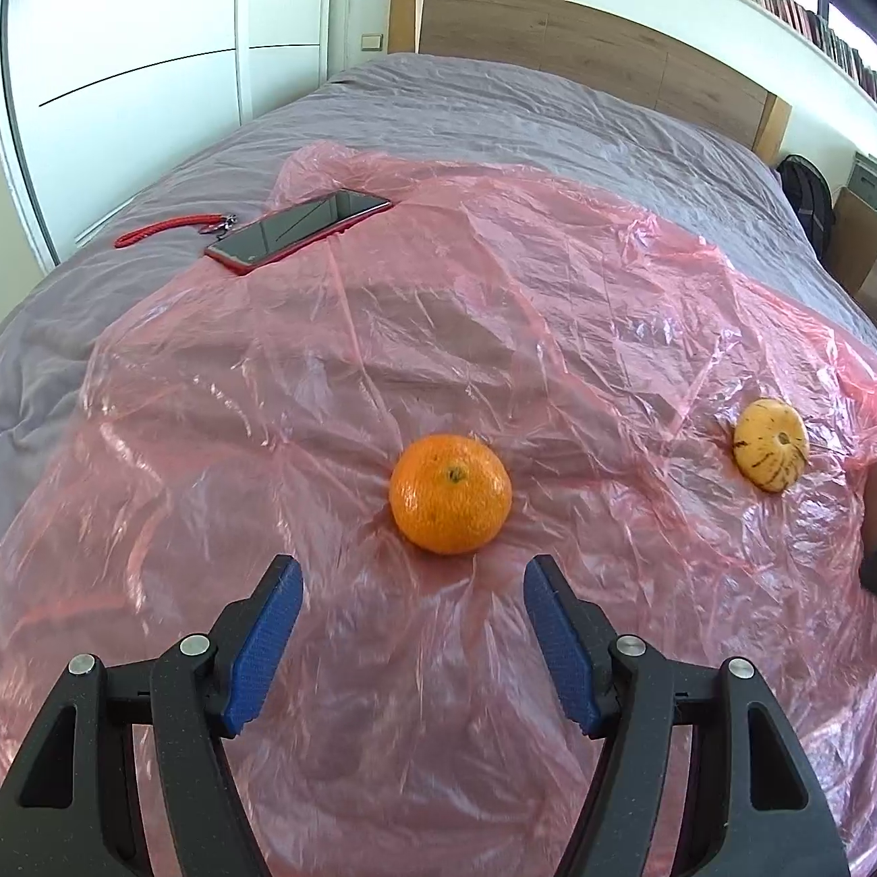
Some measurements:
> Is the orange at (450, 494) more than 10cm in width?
Nope
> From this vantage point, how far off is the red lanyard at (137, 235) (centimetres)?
Its depth is about 28.2cm.
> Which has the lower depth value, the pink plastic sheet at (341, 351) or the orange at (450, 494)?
The orange is in front.
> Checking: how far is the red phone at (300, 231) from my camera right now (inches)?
It's about 11.4in away.
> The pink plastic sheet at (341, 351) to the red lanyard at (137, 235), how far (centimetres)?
It comes to 28.3cm.
